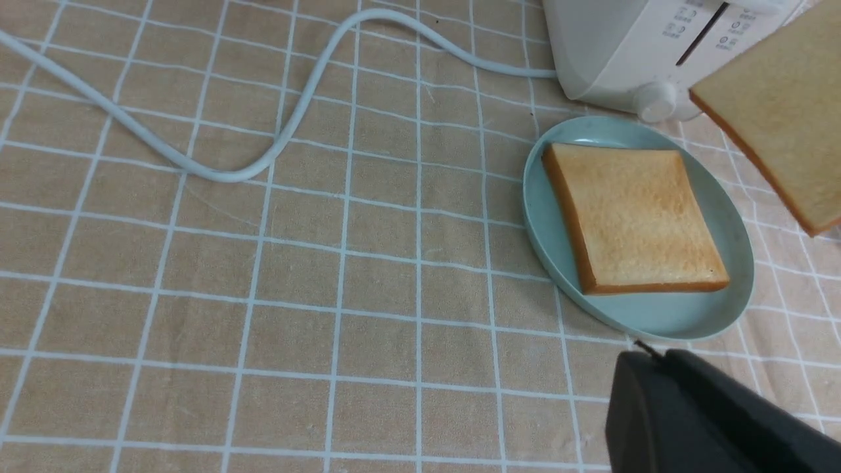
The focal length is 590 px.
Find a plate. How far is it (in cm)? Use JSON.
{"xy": [670, 316], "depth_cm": 39.9}
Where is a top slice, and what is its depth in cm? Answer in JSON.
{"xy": [644, 245], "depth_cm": 40.0}
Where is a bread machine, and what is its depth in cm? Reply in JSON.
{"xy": [638, 48], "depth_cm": 41.1}
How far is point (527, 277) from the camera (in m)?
0.386
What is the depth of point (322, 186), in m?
0.372
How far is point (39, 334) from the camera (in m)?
0.283
